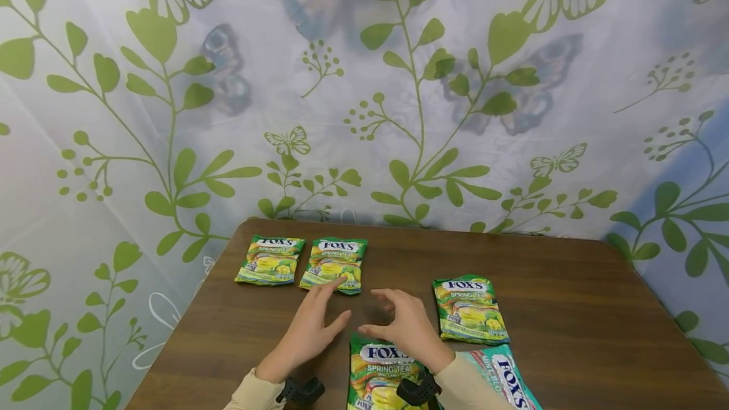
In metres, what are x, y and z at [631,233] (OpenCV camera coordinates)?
(0.676, 0.081, 0.726)

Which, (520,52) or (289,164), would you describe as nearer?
(520,52)

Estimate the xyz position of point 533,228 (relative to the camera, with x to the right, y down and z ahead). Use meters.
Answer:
(0.463, 0.071, 0.791)

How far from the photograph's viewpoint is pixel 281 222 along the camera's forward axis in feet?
2.72

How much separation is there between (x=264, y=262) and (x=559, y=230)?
0.77 meters

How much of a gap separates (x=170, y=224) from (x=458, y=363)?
64.4 cm

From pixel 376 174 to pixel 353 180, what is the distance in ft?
0.21

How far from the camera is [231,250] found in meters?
0.73

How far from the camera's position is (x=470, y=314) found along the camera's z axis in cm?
57.7

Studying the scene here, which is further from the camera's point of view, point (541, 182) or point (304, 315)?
point (541, 182)

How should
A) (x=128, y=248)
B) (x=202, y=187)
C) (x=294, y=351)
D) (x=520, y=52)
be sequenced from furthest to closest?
(x=202, y=187) > (x=128, y=248) > (x=520, y=52) > (x=294, y=351)

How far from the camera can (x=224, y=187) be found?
0.76 m

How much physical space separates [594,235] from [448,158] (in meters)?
0.49

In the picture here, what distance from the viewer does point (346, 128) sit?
64.0 cm

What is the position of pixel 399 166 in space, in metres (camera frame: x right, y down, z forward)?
(0.084, -0.102, 0.696)

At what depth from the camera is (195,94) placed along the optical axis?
22.89 inches

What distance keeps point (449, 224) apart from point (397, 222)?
0.14m

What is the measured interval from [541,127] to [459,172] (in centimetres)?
19.0

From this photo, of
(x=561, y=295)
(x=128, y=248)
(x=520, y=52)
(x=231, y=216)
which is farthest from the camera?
(x=231, y=216)

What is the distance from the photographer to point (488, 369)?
497 mm

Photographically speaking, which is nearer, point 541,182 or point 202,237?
point 541,182

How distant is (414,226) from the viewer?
840mm

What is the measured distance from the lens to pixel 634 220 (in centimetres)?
70.7
